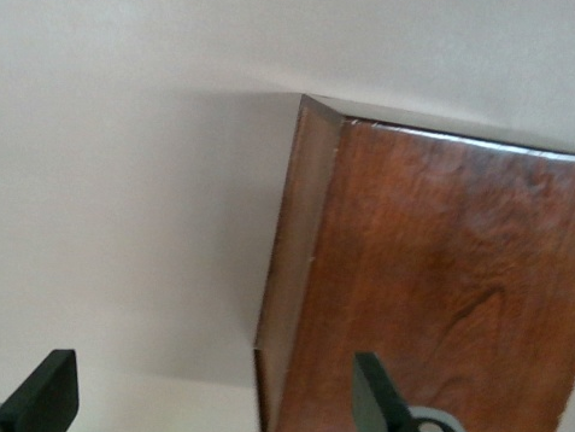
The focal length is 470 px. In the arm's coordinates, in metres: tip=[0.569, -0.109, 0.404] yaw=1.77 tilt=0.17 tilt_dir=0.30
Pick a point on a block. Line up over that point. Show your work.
Block: at (461, 255)
Going straight down, the gripper lands at: (228, 162)
Error right in the image: about 0.188 m
Error up in the image: about -0.040 m
Image right, in the arm's axes = (cos(yaw), sin(yaw)) = (cos(1.77), sin(1.77)) = (-0.198, 0.980)
Image up, in the arm's axes = (-sin(yaw), cos(yaw)) = (-0.980, -0.198)
Move = error right * image right + error up * image up = 0.188 * (-0.198, 0.980) + (-0.040) * (-0.980, -0.198) = (0.002, 0.192) m
Goal = tip + move = (0.569, -0.109) + (0.002, 0.192) = (0.571, 0.083) m
Length of the move = sqrt(0.002^2 + 0.192^2) = 0.192 m
Lined up to begin with (within 0.02 m)? 0.192 >= 0.02, so no
